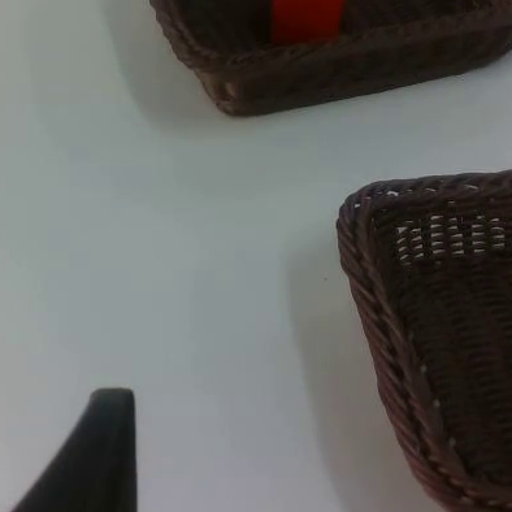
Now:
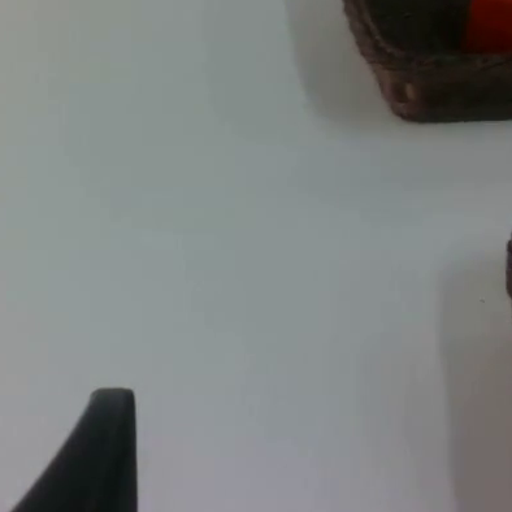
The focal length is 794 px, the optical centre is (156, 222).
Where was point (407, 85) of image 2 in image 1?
[226, 83]
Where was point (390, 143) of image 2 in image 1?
[221, 140]
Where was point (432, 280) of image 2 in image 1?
[277, 266]
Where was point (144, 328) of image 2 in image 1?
[4, 365]
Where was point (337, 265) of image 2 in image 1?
[187, 268]
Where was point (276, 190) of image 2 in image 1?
[119, 202]
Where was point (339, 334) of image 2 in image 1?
[199, 335]
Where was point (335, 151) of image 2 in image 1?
[171, 155]
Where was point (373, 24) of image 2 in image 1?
[186, 28]
